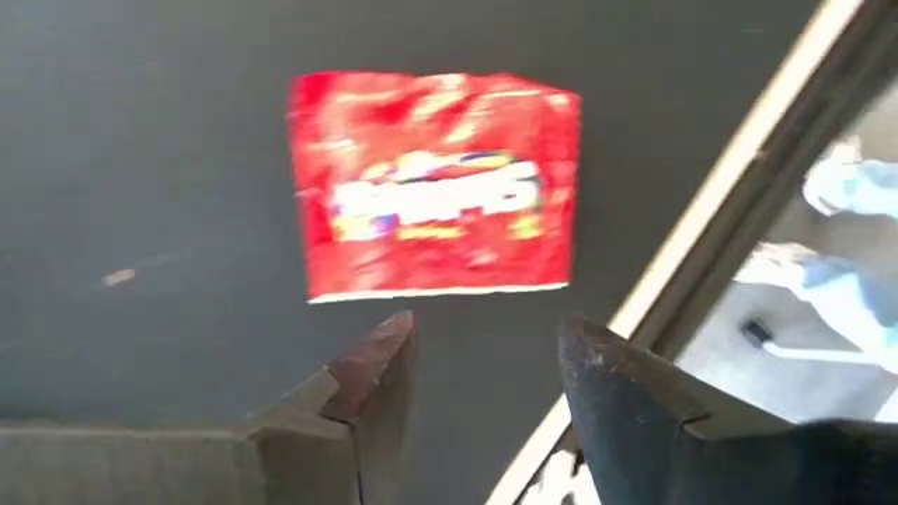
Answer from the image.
The axial distance from the jaws to the red packet seen at (437,185) is 4.1 cm.
In the wrist camera view, aligning the jaws with the red packet seen at (437,185) takes a move of 1.5 cm left and 2.8 cm up.
